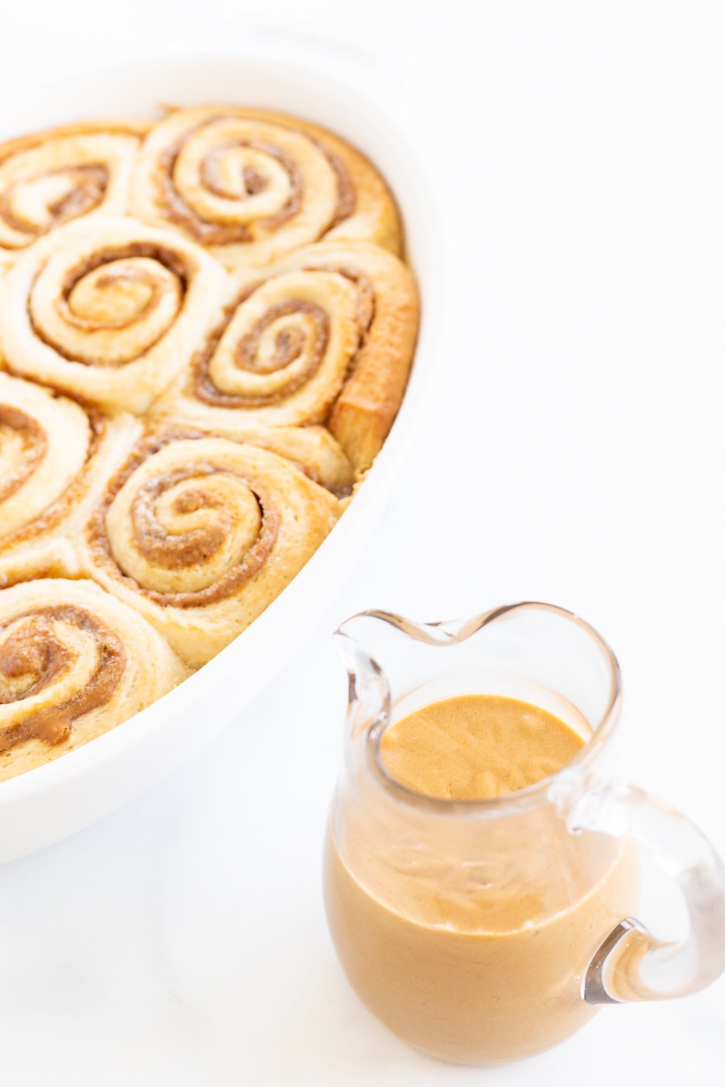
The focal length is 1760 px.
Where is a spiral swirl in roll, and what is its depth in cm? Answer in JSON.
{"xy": [258, 184], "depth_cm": 55.6}
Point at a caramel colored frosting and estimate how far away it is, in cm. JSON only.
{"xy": [472, 884], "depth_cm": 37.5}
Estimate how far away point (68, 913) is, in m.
0.438
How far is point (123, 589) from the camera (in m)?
0.464
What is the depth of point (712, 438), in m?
0.533
